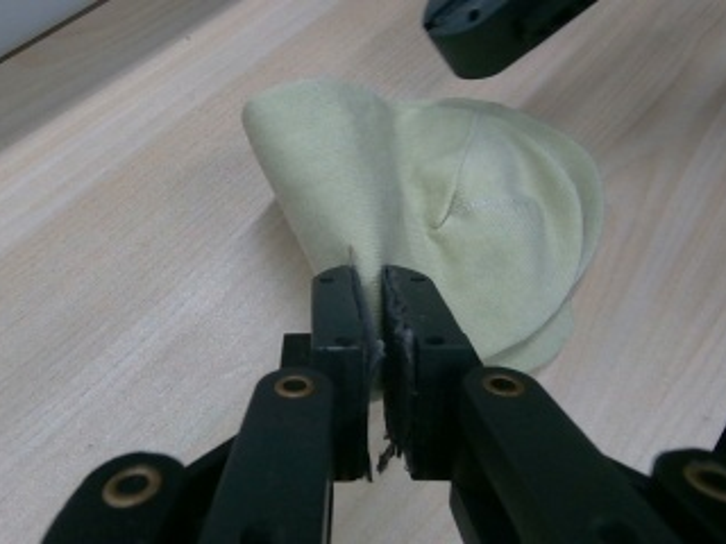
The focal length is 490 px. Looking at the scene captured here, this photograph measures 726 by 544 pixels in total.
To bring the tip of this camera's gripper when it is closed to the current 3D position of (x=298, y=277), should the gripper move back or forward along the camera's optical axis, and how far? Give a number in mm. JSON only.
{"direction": "forward", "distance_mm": 35}

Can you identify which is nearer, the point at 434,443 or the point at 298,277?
the point at 434,443

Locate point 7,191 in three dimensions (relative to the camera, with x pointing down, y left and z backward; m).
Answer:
(-0.025, 0.110, -0.145)

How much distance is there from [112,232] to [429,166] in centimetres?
9.7

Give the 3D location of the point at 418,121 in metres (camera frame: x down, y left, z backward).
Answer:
(-0.037, -0.013, -0.122)

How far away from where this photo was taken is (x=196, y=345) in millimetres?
137

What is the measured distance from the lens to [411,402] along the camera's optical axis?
7.0cm

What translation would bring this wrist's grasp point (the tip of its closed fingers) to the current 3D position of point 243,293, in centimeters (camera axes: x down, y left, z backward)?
(-0.1, 3.7, -3.1)

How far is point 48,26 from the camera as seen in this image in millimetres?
163

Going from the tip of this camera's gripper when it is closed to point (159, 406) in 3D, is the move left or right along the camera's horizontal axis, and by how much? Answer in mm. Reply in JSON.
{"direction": "left", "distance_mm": 57}

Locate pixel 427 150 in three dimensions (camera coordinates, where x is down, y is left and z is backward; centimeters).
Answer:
(-2.9, -1.5, -11.8)

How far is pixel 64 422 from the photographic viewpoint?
0.407 ft

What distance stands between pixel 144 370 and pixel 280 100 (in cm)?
8.3

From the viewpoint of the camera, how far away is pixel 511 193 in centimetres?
11.5

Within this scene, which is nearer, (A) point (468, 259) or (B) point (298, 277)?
(A) point (468, 259)

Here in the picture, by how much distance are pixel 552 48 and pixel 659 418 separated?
0.143 metres

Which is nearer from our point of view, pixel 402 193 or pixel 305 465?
pixel 305 465

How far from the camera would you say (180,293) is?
142 mm

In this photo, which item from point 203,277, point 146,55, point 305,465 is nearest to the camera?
point 305,465

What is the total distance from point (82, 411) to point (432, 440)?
102 mm

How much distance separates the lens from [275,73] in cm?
17.7

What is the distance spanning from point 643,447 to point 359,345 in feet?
0.388

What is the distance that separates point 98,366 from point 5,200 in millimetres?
62

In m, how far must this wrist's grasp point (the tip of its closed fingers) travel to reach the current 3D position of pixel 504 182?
0.042

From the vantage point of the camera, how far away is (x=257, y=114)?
10.1 cm

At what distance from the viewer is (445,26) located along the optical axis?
12.5cm

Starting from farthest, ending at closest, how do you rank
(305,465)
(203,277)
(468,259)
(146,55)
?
(146,55)
(203,277)
(468,259)
(305,465)
